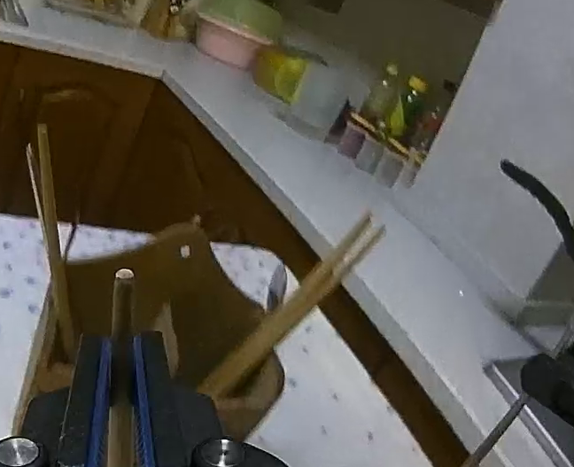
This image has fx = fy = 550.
How far into the scene is pixel column 429, row 334, counting from the camera? (Unit: cm)
Answer: Roughly 67cm
Which is more close to camera, pixel column 470, row 319 or pixel column 454, row 442?
Answer: Pixel column 454, row 442
Depth reading at pixel column 158, row 81? (Unit: cm)
Answer: Roughly 127cm
Guess how far pixel column 52, row 414 is from the lens. (Unit: cm)
Answer: Roughly 10cm
Estimate, in the real 3D scene, the distance from pixel column 429, row 334 to pixel column 470, row 319. (Unit: cm)
Answer: Roughly 14cm
Which is closer to the camera if you compare pixel column 532, row 25 and pixel column 403, row 175?
Answer: Pixel column 532, row 25
